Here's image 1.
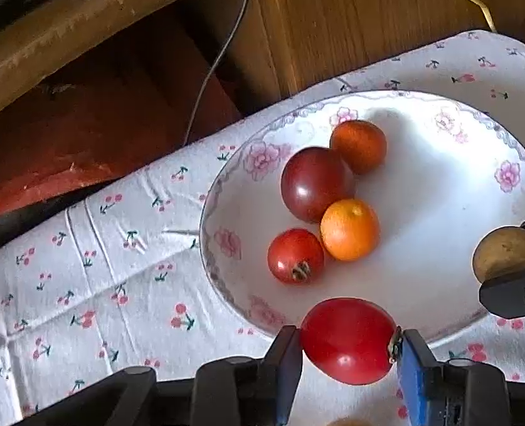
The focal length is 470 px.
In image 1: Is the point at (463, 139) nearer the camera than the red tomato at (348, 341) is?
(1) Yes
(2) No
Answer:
2
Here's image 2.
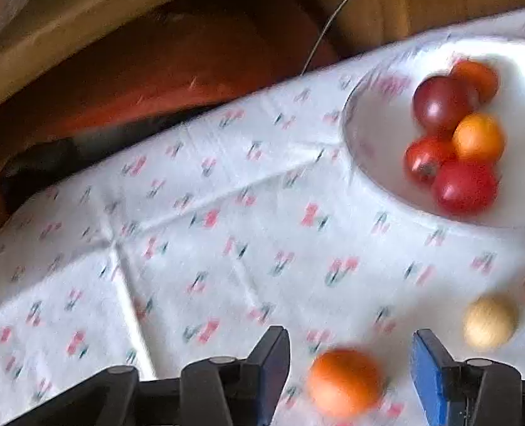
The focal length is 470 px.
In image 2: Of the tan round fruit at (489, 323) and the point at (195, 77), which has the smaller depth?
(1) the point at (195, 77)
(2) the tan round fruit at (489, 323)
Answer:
2
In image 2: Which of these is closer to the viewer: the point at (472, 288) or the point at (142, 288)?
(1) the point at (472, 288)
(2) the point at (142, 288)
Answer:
1
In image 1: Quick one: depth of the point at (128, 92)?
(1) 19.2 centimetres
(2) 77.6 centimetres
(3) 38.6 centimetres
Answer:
3
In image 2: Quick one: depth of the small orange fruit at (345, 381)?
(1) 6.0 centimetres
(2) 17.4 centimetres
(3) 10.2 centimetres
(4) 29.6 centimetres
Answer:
2
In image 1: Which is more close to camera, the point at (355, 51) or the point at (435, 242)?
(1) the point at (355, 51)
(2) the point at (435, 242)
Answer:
2
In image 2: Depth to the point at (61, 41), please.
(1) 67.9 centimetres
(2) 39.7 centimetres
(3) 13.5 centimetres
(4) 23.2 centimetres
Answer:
4
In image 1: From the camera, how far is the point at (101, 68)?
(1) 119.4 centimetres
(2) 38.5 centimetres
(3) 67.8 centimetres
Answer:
2
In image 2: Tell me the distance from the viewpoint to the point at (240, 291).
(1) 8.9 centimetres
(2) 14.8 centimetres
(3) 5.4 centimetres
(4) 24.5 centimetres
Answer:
4
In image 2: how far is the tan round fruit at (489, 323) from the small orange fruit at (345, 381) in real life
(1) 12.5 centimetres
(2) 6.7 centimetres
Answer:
2
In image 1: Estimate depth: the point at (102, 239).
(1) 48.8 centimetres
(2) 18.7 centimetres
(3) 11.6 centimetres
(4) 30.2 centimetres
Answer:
4
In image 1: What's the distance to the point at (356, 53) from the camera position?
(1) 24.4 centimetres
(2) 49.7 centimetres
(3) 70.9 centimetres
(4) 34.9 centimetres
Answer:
4
